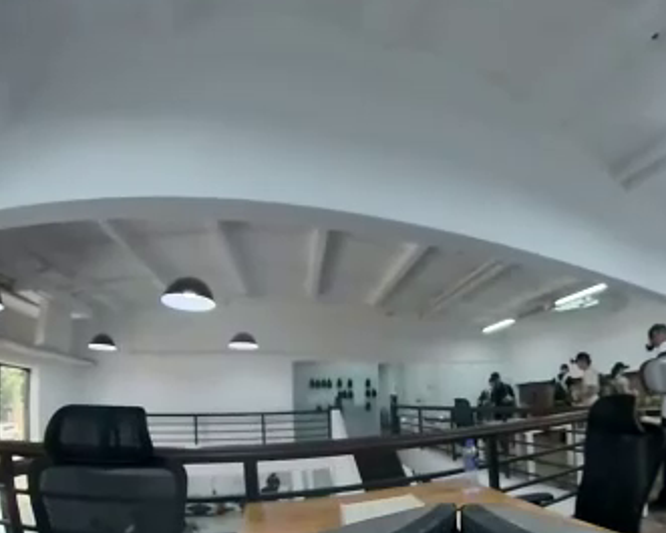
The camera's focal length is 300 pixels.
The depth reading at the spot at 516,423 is 4.5 feet.
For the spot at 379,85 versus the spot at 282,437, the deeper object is the spot at 282,437.
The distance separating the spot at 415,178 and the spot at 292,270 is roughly 13.9 feet.
